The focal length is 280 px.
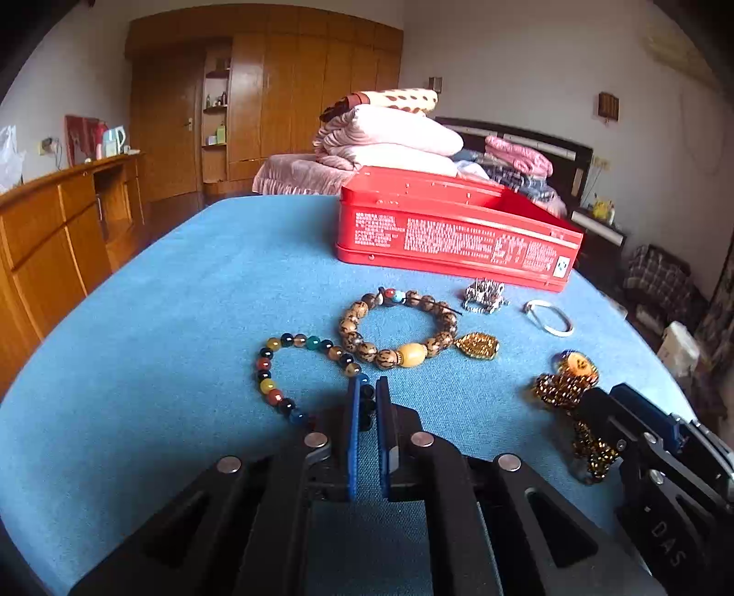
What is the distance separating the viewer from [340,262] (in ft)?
0.835

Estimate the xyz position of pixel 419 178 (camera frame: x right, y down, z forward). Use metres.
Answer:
(0.083, -0.211, 0.405)

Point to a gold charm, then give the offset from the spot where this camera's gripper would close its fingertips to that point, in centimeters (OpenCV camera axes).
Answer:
(477, 344), offset (6.8, -1.5, 3.3)

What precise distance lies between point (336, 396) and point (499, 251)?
19.4cm

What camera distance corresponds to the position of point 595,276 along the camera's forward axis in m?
1.581

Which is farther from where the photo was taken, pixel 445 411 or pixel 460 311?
pixel 460 311

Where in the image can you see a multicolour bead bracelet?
(275, 362)

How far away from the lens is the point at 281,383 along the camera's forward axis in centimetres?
13.6

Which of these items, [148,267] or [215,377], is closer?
[215,377]

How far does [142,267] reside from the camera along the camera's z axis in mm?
227

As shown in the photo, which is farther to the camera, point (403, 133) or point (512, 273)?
point (403, 133)

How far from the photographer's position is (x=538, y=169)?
4.488 feet

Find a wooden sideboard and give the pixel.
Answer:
[55, 229]

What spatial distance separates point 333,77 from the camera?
260.6 centimetres

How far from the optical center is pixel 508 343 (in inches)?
6.90

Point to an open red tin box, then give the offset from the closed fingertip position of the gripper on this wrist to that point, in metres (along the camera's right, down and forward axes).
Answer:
(458,234), offset (0.080, -0.102, 0.097)

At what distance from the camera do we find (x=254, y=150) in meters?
2.729

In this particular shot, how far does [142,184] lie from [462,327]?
8.823ft

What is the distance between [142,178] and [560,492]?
280.3 centimetres

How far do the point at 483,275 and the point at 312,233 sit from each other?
191mm

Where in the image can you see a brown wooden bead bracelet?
(394, 330)

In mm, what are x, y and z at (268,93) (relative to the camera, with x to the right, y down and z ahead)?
(-1135, -2534, 2376)
